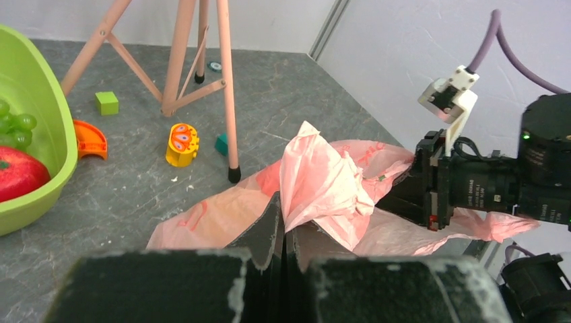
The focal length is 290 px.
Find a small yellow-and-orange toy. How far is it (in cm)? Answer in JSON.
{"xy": [183, 139], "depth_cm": 43.3}
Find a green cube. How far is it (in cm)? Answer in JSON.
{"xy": [108, 102], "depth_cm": 43.0}
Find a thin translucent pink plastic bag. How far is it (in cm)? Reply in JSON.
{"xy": [326, 175], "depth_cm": 12.2}
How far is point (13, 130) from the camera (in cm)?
30.8
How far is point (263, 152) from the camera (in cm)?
53.5
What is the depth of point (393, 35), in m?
0.784
